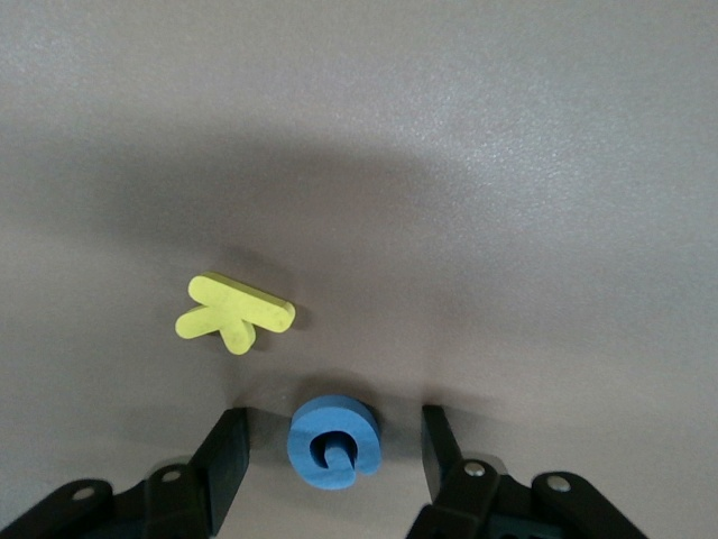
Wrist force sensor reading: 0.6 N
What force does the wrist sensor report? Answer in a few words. 0.6 N
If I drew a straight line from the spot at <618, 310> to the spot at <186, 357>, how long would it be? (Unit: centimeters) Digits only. 14.4
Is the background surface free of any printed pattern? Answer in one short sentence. Yes, the surface is plain.
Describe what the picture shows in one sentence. A blue curled letter-like piece sits between two black gripper fingers on a plain grey surface, with a yellow letter-like piece nearby.
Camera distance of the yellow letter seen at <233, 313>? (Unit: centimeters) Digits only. 13.6
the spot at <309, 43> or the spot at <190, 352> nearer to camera spot at <309, 43>
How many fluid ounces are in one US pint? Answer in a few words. 16 US fluid ounces
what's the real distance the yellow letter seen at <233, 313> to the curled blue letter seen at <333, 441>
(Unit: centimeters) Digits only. 5.6
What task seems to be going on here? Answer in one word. Grasping
